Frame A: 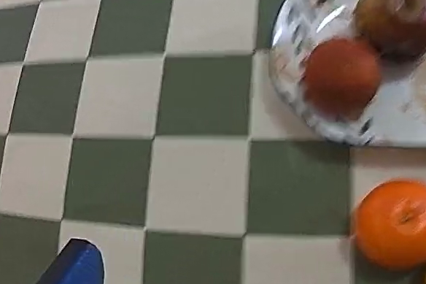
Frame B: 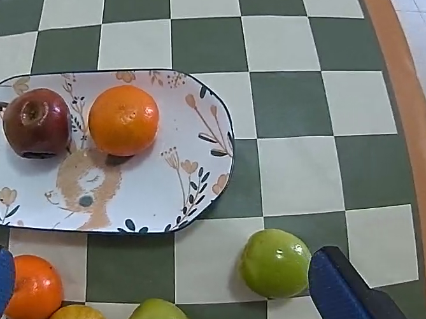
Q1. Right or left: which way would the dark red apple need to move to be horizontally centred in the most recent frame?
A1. right

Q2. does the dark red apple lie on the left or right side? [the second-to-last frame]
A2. right

